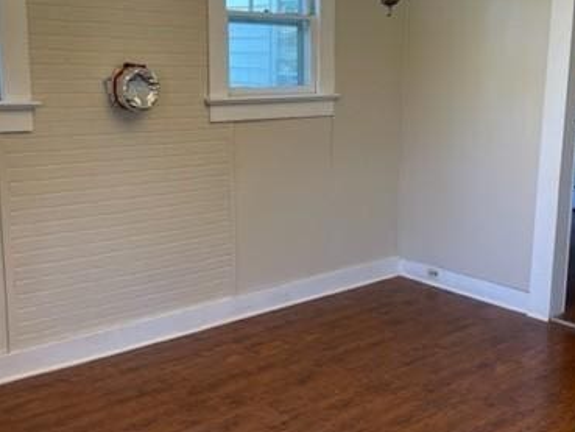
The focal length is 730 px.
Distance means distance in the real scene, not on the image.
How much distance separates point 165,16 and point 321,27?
40.8 inches

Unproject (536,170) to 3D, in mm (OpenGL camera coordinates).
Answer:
(1470, 266, -4187)

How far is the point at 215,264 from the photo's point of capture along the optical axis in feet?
13.8

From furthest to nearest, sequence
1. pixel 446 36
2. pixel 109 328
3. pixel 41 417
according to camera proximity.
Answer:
pixel 446 36, pixel 109 328, pixel 41 417

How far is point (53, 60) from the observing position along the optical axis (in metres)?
3.44

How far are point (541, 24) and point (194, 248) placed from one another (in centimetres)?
234

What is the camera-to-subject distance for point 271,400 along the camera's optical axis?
3.35 m

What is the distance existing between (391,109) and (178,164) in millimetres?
1644

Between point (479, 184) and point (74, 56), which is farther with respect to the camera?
point (479, 184)

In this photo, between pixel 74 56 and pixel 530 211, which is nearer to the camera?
pixel 74 56

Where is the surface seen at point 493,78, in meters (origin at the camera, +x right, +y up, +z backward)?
(1.25, 0.83, -4.32)

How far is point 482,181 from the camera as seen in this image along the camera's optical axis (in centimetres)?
451

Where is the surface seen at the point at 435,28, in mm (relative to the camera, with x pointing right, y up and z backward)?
(958, 1211, -4620)

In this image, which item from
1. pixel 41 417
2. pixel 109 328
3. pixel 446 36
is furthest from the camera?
pixel 446 36

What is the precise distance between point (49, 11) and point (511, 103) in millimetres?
2585

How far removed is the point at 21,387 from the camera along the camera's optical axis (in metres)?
3.51

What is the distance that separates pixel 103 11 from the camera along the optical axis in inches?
140

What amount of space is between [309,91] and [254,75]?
1.26 feet

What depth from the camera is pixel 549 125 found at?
404cm

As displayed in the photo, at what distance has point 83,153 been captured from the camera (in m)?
3.61

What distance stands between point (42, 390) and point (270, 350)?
112cm

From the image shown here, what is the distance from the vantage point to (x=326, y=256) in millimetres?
4740
